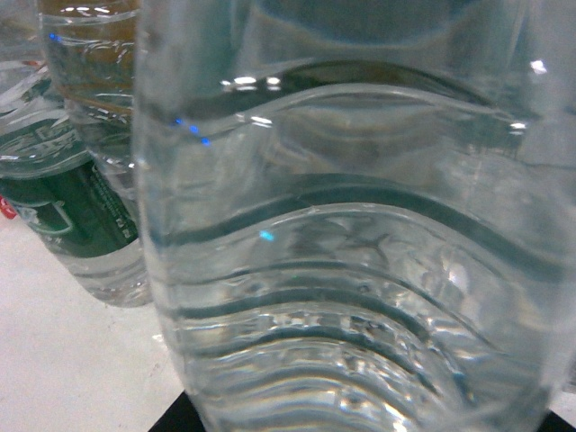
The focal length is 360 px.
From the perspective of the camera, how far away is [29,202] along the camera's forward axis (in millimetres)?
151

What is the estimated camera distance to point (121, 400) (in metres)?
0.196

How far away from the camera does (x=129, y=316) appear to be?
229mm

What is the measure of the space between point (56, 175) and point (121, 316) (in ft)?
0.381

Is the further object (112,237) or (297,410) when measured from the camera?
(112,237)

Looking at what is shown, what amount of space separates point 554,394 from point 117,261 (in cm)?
21.7

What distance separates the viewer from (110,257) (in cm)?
18.6

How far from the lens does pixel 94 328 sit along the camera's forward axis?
0.225 metres

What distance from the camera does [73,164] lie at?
14.4 cm

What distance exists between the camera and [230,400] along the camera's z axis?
84 millimetres

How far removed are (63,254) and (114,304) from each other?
0.199 feet

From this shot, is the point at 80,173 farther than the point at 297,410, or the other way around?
the point at 80,173

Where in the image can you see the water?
[360, 271]

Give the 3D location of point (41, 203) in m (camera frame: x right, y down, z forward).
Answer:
(-0.106, -0.009, 0.152)

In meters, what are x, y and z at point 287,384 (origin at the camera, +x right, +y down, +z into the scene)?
(-0.002, 0.046, 0.103)

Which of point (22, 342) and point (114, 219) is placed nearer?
point (114, 219)

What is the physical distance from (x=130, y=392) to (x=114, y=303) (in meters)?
0.057

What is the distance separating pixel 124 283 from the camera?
207mm
